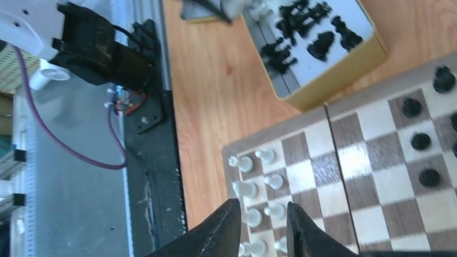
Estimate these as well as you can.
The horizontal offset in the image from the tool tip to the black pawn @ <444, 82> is 0.143 meters to the right.
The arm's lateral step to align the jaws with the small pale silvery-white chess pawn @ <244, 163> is 0.029 meters to the left.
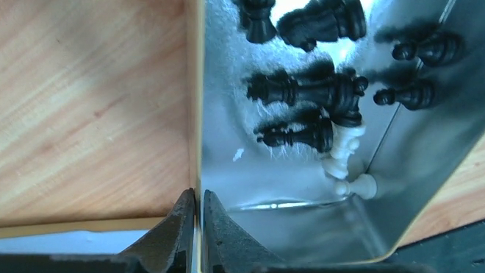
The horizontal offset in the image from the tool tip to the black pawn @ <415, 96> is 0.101 meters to the right.
